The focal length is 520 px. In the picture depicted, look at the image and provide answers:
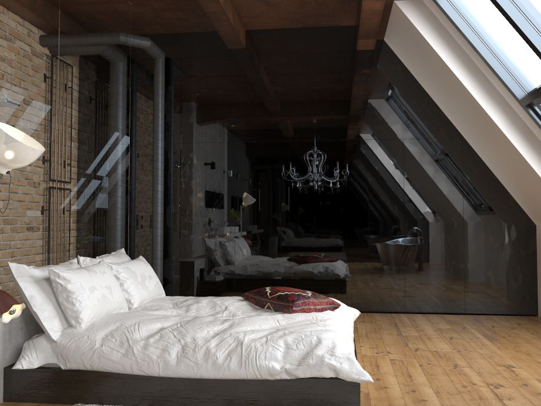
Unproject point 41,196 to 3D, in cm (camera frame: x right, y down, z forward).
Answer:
(-169, -5, 386)

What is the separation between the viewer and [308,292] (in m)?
3.89

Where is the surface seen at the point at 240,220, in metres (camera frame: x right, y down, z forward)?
(-0.36, 0.21, 6.21)

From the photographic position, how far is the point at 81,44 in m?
4.45

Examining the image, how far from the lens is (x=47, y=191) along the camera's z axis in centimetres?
393

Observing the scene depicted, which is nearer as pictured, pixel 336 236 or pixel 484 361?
pixel 484 361

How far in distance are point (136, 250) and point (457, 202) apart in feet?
12.6

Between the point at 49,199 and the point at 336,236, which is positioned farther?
the point at 336,236

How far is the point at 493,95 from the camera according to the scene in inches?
190

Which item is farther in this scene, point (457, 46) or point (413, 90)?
point (413, 90)

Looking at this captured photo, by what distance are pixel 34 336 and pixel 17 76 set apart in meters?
1.74

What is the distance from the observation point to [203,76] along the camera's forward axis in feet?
20.7

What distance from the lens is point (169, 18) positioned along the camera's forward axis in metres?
5.91

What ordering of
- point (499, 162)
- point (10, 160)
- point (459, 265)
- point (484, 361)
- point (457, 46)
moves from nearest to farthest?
point (10, 160) < point (484, 361) < point (457, 46) < point (499, 162) < point (459, 265)

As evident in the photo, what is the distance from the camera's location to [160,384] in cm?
297

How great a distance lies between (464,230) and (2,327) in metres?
4.71

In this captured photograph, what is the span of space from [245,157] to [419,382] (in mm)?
3533

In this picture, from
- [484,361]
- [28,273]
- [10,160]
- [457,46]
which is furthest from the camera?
[457,46]

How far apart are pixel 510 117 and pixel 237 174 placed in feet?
9.97

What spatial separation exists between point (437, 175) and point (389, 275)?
1274mm

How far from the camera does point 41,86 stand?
152 inches

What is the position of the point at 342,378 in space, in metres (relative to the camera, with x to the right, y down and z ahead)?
(0.38, 0.93, 2.75)

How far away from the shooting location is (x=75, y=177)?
435 centimetres
